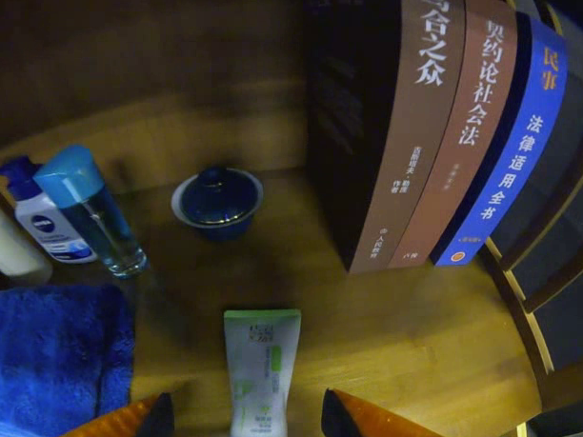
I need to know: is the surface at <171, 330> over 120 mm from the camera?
Yes

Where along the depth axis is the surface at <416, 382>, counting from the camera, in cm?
18 cm

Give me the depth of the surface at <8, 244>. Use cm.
18 cm

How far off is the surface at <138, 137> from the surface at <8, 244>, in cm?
17 cm

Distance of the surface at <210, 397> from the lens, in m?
0.17 m

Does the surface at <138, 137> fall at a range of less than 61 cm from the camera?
Yes

